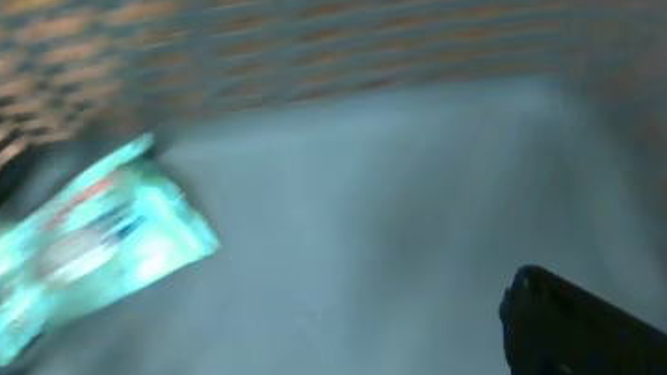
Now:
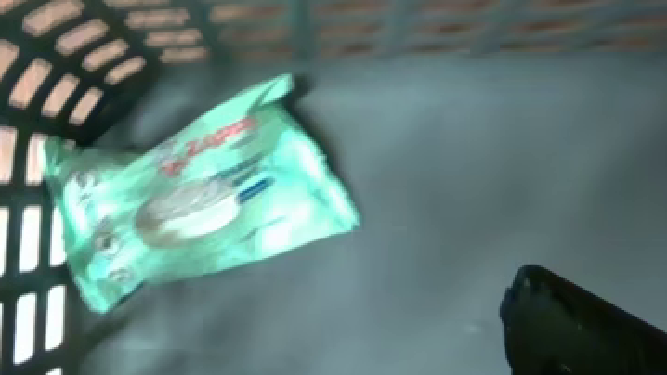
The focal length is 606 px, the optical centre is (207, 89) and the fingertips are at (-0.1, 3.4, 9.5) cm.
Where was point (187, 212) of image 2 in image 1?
[67, 260]
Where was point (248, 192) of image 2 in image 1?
[116, 236]
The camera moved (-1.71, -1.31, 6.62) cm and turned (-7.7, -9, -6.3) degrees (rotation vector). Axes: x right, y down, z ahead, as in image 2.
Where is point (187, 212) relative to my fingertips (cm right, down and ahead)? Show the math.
In image 1: (67, 260)
Lens distortion: small
With the camera's turn undone = (67, 260) rotated by (7.7, 9, 6.3) degrees = (154, 161)
Shift in y = 161 - 212 = -51 px
Pixels from centre = 161 - 89 = 72 px
Depth = (focal length × move down - pixels from centre × move ahead) / shift = (606 × (-1.31) - 72 × 6.62) / (-51) = (-793.86 - 476.64) / (-51) = -1270.5 / (-51) = 24.9 cm
Right of the camera = (x - centre x) × depth / focal length = (187 - 207) × 24.9 / 606 = -0.8 cm
Down from the camera = (y - centre y) × depth / focal length = (212 - 89) × 24.9 / 606 = 5.1 cm
Offset = (right, down, depth) - fingertips = (-0.8, 5.1, 24.9) - (-0.1, 3.4, 9.5) = (-0.7, 1.7, 15.4) cm
Between the fingers? no
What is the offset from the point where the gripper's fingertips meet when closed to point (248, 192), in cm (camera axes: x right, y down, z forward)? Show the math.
In image 1: (116, 236)
Lens distortion: small
With the camera's turn undone = (116, 236) rotated by (7.7, 9, 6.3) degrees = (202, 145)
Shift in y = 145 - 192 = -47 px
Pixels from centre = 145 - 89 = 56 px
Depth = (focal length × move down - pixels from centre × move ahead) / shift = (606 × (-1.31) - 56 × 6.62) / (-47) = (-793.86 - 370.72) / (-47) = -1164.58 / (-47) = 24.8 cm
Right of the camera = (x - centre x) × depth / focal length = (248 - 207) × 24.8 / 606 = 1.7 cm
Down from the camera = (y - centre y) × depth / focal length = (192 - 89) × 24.8 / 606 = 4.2 cm
Offset = (right, down, depth) - fingertips = (1.7, 4.2, 24.8) - (-0.1, 3.4, 9.5) = (1.8, 0.8, 15.3) cm
Between the fingers? no
